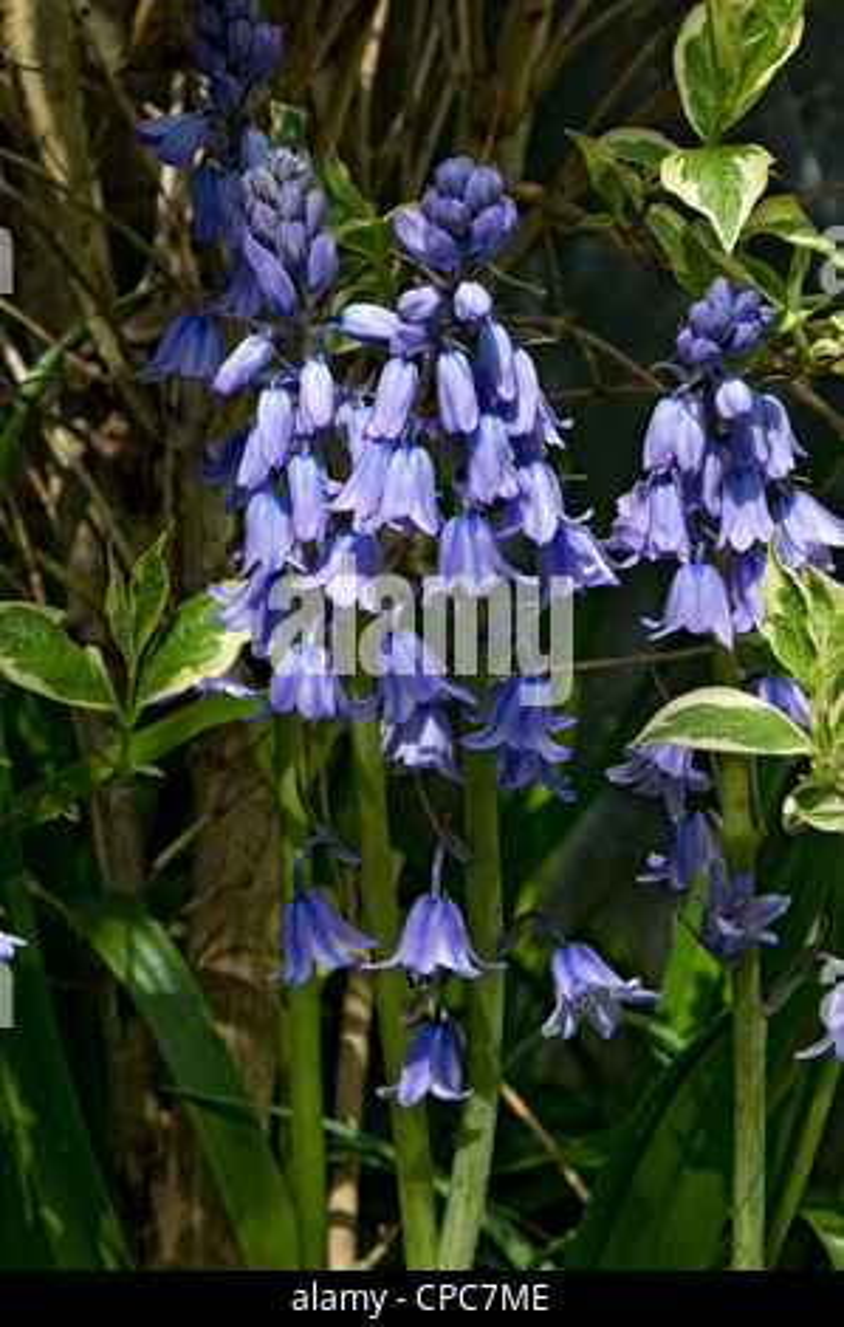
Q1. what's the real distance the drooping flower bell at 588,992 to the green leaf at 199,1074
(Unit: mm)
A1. About 103 mm, straight-line.

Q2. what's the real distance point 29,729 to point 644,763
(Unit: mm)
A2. About 203 mm, straight-line.

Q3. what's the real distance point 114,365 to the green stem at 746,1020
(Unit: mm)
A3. About 194 mm, straight-line.

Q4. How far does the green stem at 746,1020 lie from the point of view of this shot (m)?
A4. Roughly 0.470 m.

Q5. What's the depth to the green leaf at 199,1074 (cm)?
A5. I'd estimate 53.0 cm.

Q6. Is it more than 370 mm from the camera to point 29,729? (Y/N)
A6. Y.

